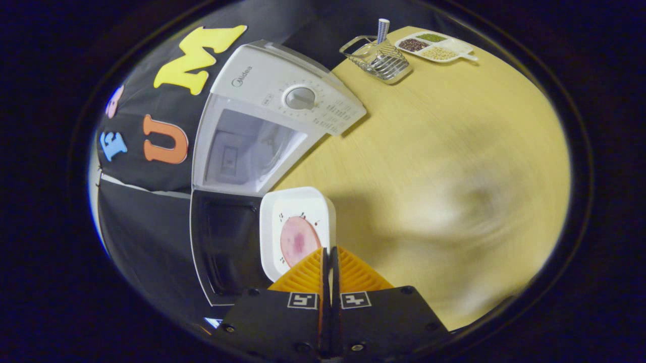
The single wooden table seen at x=429, y=166 appears at a camera distance of 19 cm.
The point at x=288, y=258 appears at a camera distance of 19 cm.
The point at x=332, y=243 appears at a camera distance of 14 cm.
The point at x=409, y=198 appears at a camera distance of 20 cm.
The point at x=396, y=284 appears at a camera distance of 19 cm.
